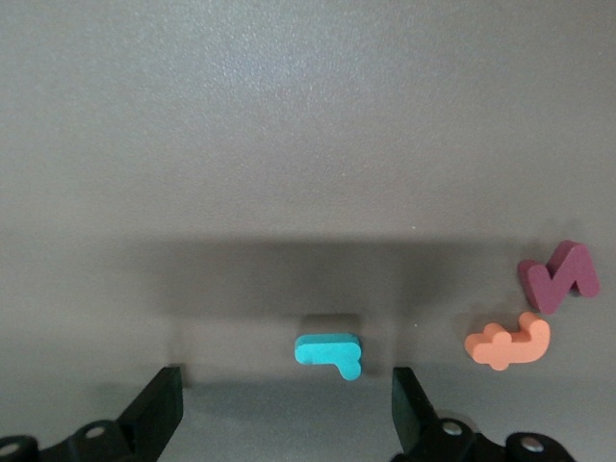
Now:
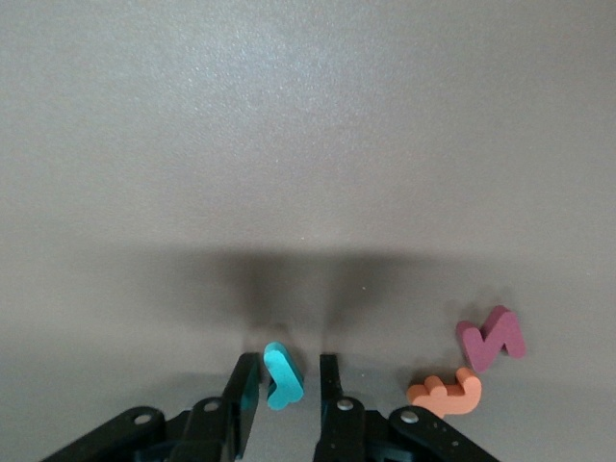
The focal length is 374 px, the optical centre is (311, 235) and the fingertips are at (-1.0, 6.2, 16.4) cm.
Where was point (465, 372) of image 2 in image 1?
[530, 317]
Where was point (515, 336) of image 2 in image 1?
[587, 272]
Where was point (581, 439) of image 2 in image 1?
out of view
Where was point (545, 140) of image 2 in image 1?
out of view
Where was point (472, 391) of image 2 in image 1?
[539, 336]
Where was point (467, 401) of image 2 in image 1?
[534, 348]
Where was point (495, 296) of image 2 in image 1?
[560, 230]
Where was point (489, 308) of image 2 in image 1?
[554, 243]
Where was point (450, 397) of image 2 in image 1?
[515, 344]
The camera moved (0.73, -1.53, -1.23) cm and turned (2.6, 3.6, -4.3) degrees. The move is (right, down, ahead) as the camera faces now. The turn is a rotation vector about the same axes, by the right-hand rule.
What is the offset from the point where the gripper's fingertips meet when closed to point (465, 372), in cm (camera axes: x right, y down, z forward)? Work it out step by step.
Match in image 1: (530, 317)
Lens distortion: small
Without the rotation = (530, 317) rotated by (-2.6, -3.6, 4.3) degrees = (495, 347)
Disparity in x = 495 - 465 = 30 px
Pixels from centre = 495 - 311 = 184 px
Depth = (focal length × move right - pixels from centre × move ahead) / disparity = (374 × 0.73 - 184 × (-1.23)) / 30 = (273.02 - (-226.32)) / 30 = 499.34 / 30 = 16.6 cm
Right of the camera = (x - centre x) × depth / focal length = (465 - 311) × 16.6 / 374 = 6.8 cm
Down from the camera = (y - centre y) × depth / focal length = (372 - 235) × 16.6 / 374 = 6.1 cm
Offset = (right, down, depth) - fingertips = (6.8, 6.1, 16.6) - (-1.0, 6.2, 16.4) = (7.8, -0.1, 0.2) cm
Between the fingers? no
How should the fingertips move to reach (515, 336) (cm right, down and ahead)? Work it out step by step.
Match in image 1: (587, 272)
Lens distortion: small
Without the rotation = (587, 272) rotated by (-2.6, -3.6, 4.3) degrees = (550, 306)
Disparity in x = 550 - 515 = 35 px
Pixels from centre = 550 - 311 = 239 px
Depth = (focal length × move right - pixels from centre × move ahead) / disparity = (374 × 0.73 - 239 × (-1.23)) / 35 = (273.02 - (-293.97)) / 35 = 566.99 / 35 = 16.2 cm
Right of the camera = (x - centre x) × depth / focal length = (515 - 311) × 16.2 / 374 = 8.8 cm
Down from the camera = (y - centre y) × depth / focal length = (336 - 235) × 16.2 / 374 = 4.4 cm
Offset = (right, down, depth) - fingertips = (8.8, 4.4, 16.2) - (-1.0, 6.2, 16.4) = (9.8, -1.8, -0.2) cm
Between the fingers? no
